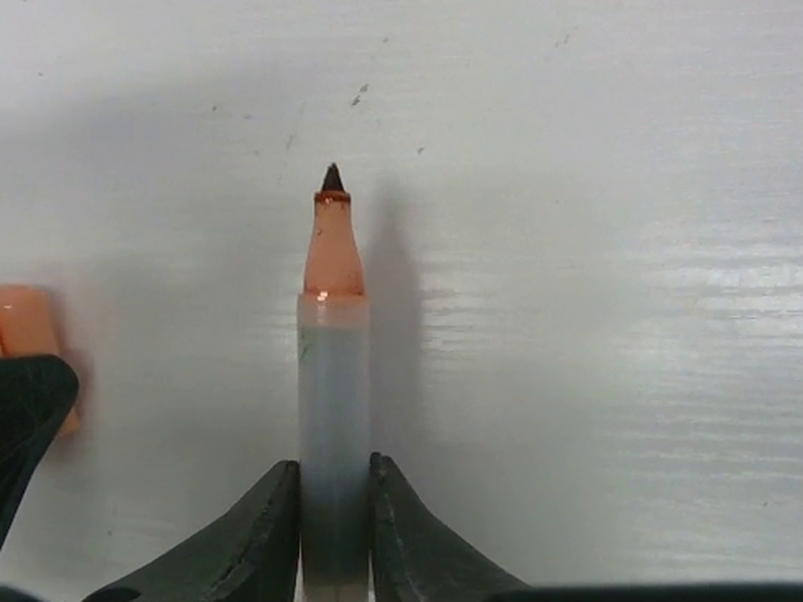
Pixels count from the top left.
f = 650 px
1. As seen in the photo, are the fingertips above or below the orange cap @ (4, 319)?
below
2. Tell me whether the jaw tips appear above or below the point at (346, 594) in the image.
above
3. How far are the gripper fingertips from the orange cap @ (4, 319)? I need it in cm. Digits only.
9.2
